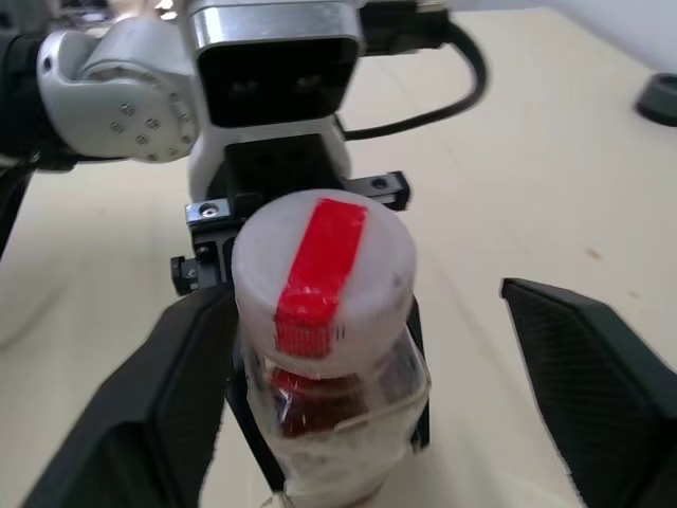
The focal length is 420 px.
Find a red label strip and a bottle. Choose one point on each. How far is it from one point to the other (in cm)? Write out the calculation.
Red label strip: pixel (309, 302), depth ≈ 8.0 cm
Bottle: pixel (325, 258), depth ≈ 8.6 cm
Offset in the image plane ≈ 0.9 cm
Depth offset = 8.6 - 8.0 = 0.6 cm
Straight-line distance = sqrt(offset in the image plane^2 + depth offset^2) = sqrt(0.9^2 + 0.6^2) = 1.1 cm
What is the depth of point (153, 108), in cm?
20.8
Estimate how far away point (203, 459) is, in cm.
7.1
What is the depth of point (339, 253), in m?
0.087
